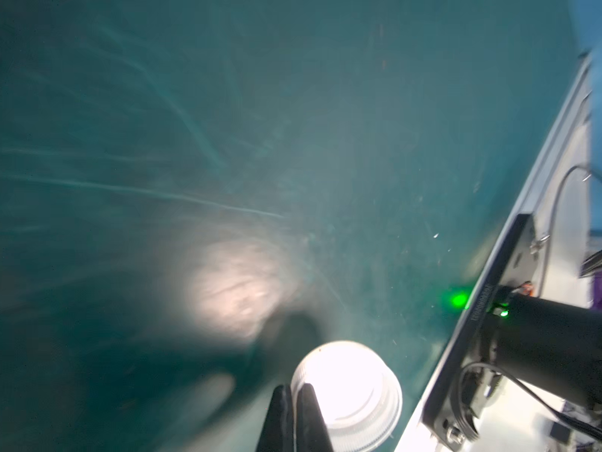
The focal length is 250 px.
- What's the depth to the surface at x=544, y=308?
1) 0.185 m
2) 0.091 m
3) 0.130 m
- 1)
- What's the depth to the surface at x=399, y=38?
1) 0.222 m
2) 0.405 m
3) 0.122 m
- 3)
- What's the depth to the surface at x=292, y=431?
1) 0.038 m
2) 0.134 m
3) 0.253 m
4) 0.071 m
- 4)
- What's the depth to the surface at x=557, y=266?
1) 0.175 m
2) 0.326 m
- 2)
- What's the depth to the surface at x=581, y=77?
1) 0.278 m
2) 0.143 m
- 1)
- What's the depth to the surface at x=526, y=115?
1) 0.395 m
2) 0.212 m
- 2)
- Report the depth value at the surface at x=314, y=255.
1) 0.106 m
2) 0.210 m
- 1)
